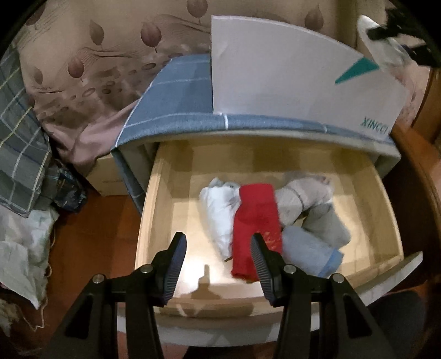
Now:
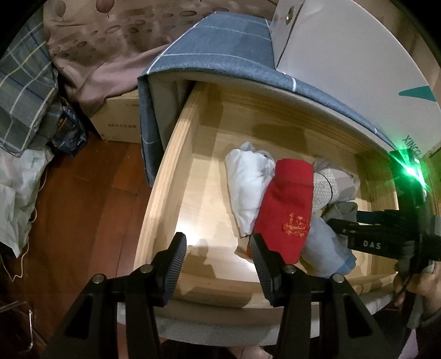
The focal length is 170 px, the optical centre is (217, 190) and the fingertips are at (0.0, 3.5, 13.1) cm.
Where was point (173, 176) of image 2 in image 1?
[153, 222]
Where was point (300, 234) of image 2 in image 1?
[272, 247]
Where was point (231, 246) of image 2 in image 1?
[218, 270]
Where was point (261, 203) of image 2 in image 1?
[233, 227]
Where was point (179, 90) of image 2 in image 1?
[147, 149]
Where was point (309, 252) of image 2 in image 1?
[289, 260]
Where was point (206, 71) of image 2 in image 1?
[155, 136]
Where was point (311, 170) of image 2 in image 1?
[271, 188]
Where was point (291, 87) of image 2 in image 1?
[224, 126]
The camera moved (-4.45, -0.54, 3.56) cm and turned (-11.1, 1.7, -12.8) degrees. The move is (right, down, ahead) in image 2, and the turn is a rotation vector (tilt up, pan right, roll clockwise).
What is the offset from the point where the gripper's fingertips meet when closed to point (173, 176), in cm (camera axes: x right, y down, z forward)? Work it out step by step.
Match in image 1: (153, 222)
Lens distortion: too large to triangulate
Depth by eye ≈ 15.8 cm
Right of the camera = (x − centre x) × depth / focal length = (173 − 217) × 15.8 / 170 = -4.1 cm
Down from the camera = (y − centre y) × depth / focal length = (176 − 190) × 15.8 / 170 = -1.3 cm
Offset = (right, down, depth) − fingertips = (-4.1, -1.3, 15.8) − (0.0, 3.5, 13.1) = (-4.1, -4.8, 2.7) cm
Between the fingers? no
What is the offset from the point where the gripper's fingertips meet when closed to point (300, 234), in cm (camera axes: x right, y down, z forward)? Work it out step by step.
Match in image 1: (272, 247)
Lens distortion: too large to triangulate
Depth by eye ≈ 16.7 cm
Right of the camera ≈ 9.1 cm
Down from the camera ≈ 4.9 cm
Offset = (right, down, depth) − fingertips = (9.1, 4.9, 16.7) − (0.0, 3.5, 13.1) = (9.1, 1.4, 3.6) cm
Between the fingers? no
